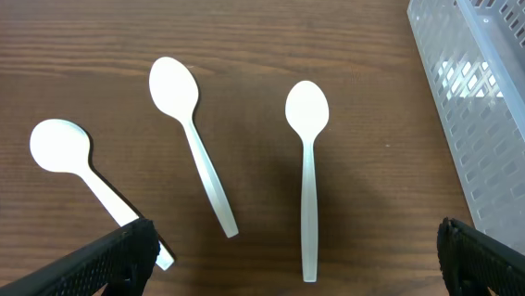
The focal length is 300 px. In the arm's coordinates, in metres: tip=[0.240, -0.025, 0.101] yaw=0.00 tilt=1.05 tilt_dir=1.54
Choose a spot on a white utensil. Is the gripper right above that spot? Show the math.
White utensil: at (173, 86)
Spot straight below the gripper: (283, 284)
Gap right in the image ≈ -0.100 m
Gap up in the image ≈ 0.152 m
Image right, in the arm's axes = (cos(yaw), sin(yaw)) = (cos(0.00), sin(0.00)) = (1.000, 0.000)
Image up, in the arm's axes = (-sin(yaw), cos(yaw)) = (0.000, 1.000)
Move = gap right × image right + gap up × image up = -0.100 × (1.000, 0.000) + 0.152 × (0.000, 1.000) = (-0.100, 0.152) m
Goal = tip + move = (0.240, -0.025) + (-0.100, 0.152) = (0.140, 0.127) m
Length of the move = √((-0.100)² + 0.152²) = 0.182 m
Lined up (within 0.02 m)? 0.182 ≥ 0.02, so no
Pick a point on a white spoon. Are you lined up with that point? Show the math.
White spoon: at (60, 141)
Spot straight below the gripper: (283, 284)
Gap right in the image ≈ -0.177 m
Gap up in the image ≈ 0.097 m
Image right, in the arm's axes = (cos(yaw), sin(yaw)) = (cos(0.00), sin(0.00)) = (1.000, 0.000)
Image up, in the arm's axes = (-sin(yaw), cos(yaw)) = (0.000, 1.000)
Move = gap right × image right + gap up × image up = -0.177 × (1.000, 0.000) + 0.097 × (0.000, 1.000) = (-0.177, 0.097) m
Goal = tip + move = (0.240, -0.025) + (-0.177, 0.097) = (0.063, 0.072) m
Length of the move = √((-0.177)² + 0.097²) = 0.202 m
Lined up (within 0.02 m)? 0.202 ≥ 0.02, so no
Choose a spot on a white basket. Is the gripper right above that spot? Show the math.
White basket: at (498, 12)
Spot straight below the gripper: (283, 284)
Gap right in the image ≈ 0.236 m
Gap up in the image ≈ 0.275 m
Image right, in the arm's axes = (cos(yaw), sin(yaw)) = (cos(0.00), sin(0.00)) = (1.000, 0.000)
Image up, in the arm's axes = (-sin(yaw), cos(yaw)) = (0.000, 1.000)
Move = gap right × image right + gap up × image up = 0.236 × (1.000, 0.000) + 0.275 × (0.000, 1.000) = (0.236, 0.275) m
Goal = tip + move = (0.240, -0.025) + (0.236, 0.275) = (0.476, 0.250) m
Length of the move = √(0.236² + 0.275²) = 0.362 m
Lined up (within 0.02 m)? 0.362 ≥ 0.02, so no
